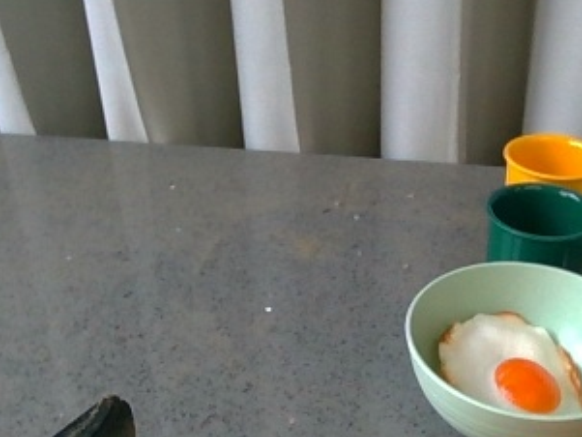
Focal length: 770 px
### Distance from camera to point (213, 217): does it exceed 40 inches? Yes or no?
No.

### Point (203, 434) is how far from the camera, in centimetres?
41 centimetres.

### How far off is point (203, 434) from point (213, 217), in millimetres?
243 millimetres.

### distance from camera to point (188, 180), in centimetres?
68 centimetres.

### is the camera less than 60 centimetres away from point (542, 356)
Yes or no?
Yes.

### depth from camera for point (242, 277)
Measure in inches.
21 inches.

